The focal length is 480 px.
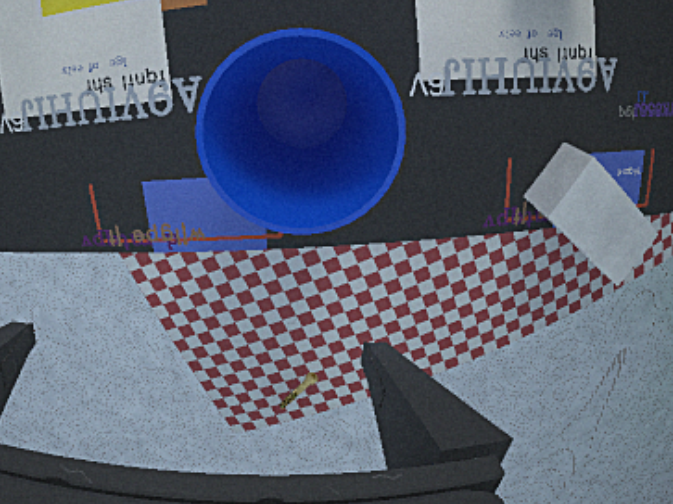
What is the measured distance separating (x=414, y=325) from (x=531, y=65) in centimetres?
20.1

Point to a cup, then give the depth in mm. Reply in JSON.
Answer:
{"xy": [301, 130], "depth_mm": 284}

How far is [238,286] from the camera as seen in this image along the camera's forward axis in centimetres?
33.6

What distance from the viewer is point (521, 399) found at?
4.398 feet

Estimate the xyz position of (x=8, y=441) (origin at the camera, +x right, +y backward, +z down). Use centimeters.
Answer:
(-116.7, -139.3, 78.2)

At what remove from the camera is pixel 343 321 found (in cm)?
35.3

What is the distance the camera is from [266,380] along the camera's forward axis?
37.5 centimetres

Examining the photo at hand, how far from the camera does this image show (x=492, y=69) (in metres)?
0.279

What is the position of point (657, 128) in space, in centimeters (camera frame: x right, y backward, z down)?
(25.2, -30.3, -7.9)

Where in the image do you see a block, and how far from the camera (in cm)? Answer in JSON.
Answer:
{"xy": [592, 212], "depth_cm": 28.3}

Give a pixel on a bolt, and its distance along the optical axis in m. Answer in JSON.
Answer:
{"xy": [299, 390], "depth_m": 0.371}

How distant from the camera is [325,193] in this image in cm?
23.2

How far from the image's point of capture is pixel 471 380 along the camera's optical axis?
128.8cm

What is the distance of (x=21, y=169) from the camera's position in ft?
0.939
